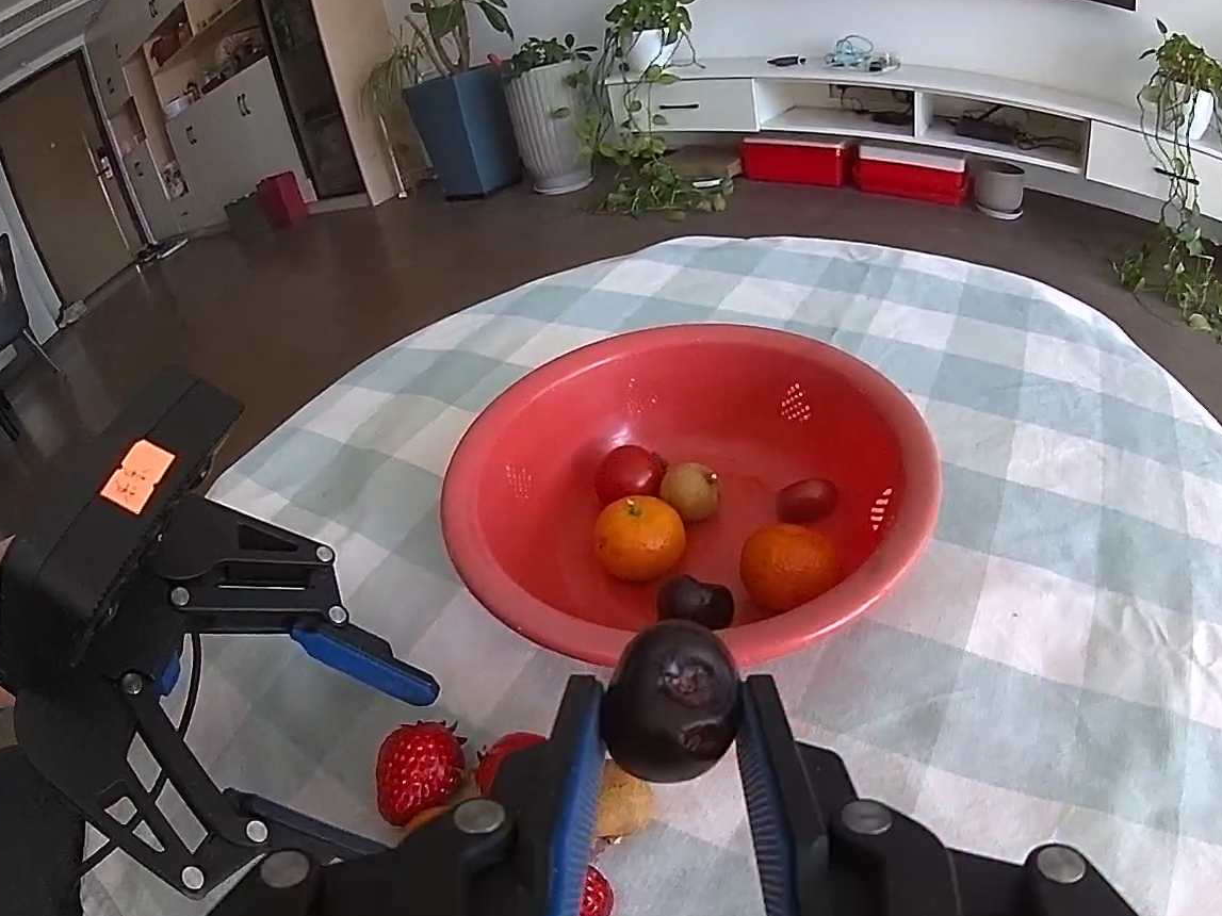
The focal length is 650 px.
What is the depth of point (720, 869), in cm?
19.5
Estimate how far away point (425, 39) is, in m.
1.939
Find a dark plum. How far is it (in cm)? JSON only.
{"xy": [677, 702], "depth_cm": 10.6}
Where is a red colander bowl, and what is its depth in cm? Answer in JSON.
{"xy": [495, 558], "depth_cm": 23.6}
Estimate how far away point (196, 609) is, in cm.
18.5
